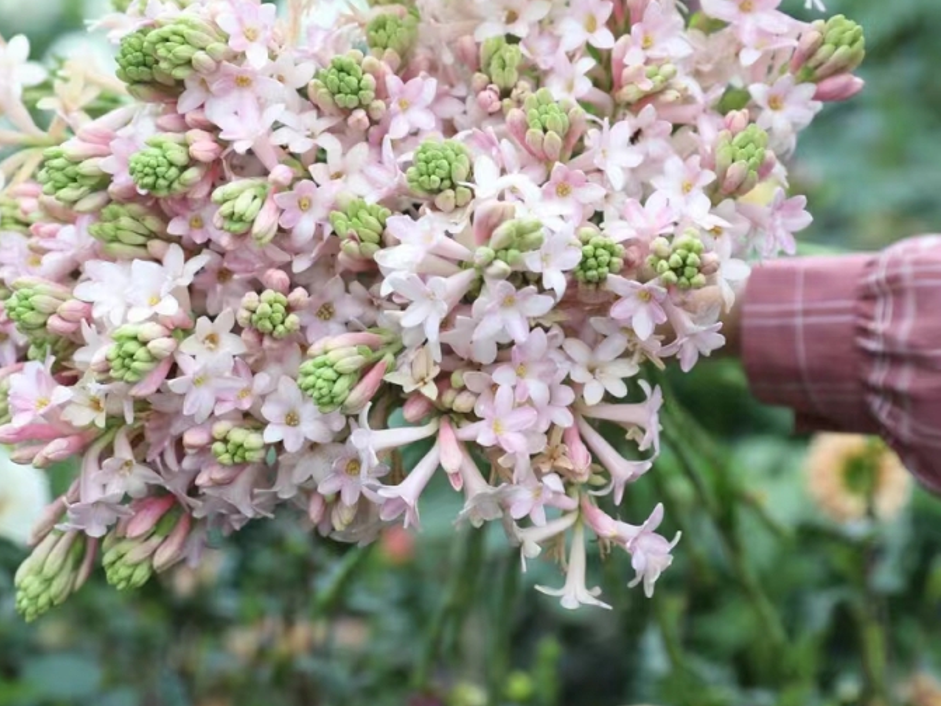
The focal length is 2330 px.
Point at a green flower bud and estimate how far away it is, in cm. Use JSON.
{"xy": [170, 52], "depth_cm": 113.5}
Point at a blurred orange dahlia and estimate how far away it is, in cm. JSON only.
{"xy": [856, 477], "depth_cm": 152.9}
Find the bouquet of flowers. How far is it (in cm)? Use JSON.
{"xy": [377, 202], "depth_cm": 115.3}
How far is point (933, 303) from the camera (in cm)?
127.2
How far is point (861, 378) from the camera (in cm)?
132.9
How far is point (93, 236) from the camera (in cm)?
117.1
